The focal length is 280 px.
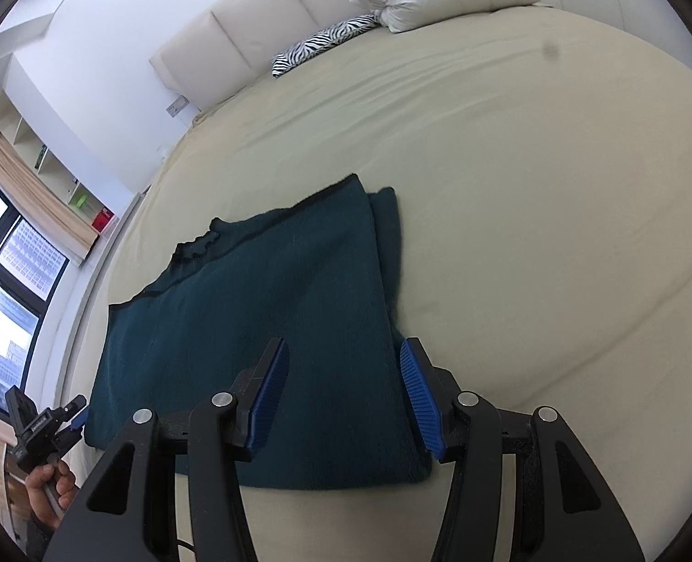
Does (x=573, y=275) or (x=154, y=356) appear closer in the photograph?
(x=573, y=275)

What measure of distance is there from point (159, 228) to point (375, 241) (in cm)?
56.1

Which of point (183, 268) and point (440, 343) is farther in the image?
point (183, 268)

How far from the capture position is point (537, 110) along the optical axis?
0.229 m

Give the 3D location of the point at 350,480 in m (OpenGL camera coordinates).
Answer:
(0.003, -0.118, -0.138)

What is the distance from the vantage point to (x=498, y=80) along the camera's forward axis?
286 mm

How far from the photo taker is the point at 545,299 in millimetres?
149

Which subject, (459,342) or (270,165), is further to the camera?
(270,165)

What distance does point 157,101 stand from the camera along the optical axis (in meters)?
1.409

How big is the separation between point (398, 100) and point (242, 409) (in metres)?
0.433

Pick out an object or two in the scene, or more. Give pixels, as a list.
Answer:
- window (18, 271)

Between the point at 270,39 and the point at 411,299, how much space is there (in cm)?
172.5

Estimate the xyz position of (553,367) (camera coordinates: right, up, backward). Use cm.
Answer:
(12.1, -5.1, -12.8)

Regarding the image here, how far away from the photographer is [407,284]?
7.92 inches

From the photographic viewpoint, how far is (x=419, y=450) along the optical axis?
130 mm

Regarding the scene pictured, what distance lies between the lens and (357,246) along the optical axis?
22.0 centimetres

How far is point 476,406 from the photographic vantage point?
0.072 meters

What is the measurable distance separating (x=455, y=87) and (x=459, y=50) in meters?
0.210
